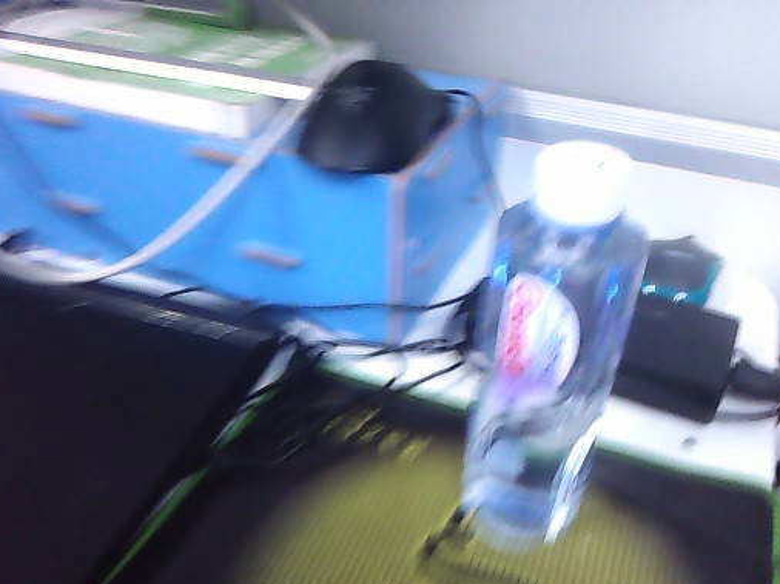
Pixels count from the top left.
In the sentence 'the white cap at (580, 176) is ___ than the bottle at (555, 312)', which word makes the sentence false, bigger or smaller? Bigger.
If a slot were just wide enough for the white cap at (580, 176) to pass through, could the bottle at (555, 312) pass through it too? No.
